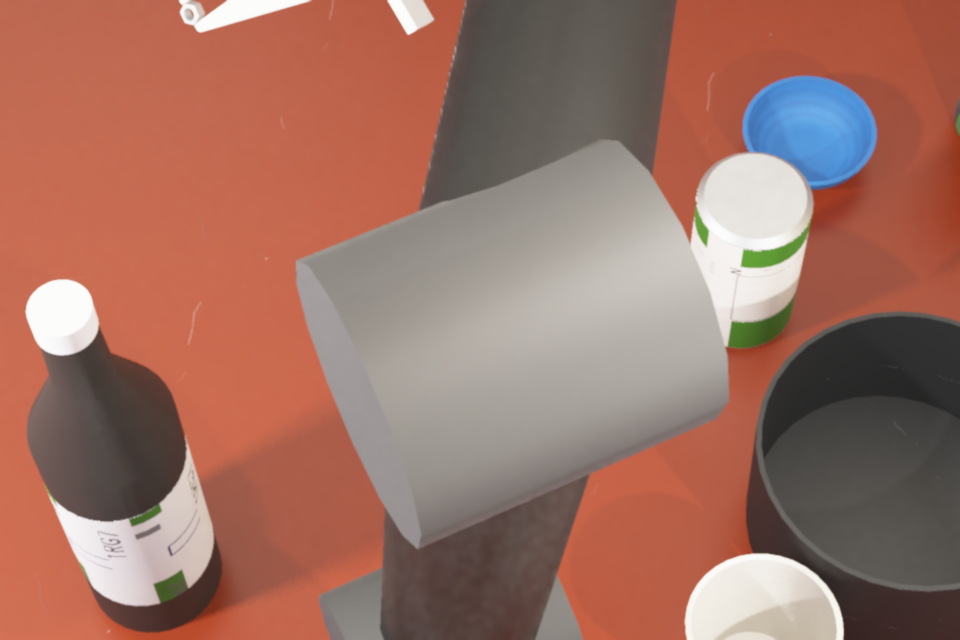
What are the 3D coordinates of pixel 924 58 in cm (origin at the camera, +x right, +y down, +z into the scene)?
(29.2, -17.2, 143.4)

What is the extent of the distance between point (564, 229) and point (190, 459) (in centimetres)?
56.3

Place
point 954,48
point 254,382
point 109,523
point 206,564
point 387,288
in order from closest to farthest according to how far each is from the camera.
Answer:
point 387,288 → point 109,523 → point 206,564 → point 254,382 → point 954,48

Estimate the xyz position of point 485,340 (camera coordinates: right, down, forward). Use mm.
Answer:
(2, 6, 606)

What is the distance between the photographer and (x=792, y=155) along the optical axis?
1393mm

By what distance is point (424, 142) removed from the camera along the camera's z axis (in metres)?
1.408

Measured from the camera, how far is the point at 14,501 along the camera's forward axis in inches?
50.62

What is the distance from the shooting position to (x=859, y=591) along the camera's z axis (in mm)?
1163

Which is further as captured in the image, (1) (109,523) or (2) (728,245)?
(2) (728,245)

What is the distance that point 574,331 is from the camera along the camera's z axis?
0.611 meters

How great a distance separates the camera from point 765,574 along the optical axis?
1.186 metres

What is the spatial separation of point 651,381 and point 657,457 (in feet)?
2.218

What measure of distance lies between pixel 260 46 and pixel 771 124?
0.341 m

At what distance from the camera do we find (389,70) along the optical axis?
1.437 m

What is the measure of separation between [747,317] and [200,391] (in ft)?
1.087

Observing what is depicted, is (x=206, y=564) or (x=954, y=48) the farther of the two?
(x=954, y=48)

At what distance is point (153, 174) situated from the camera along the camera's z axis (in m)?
1.400
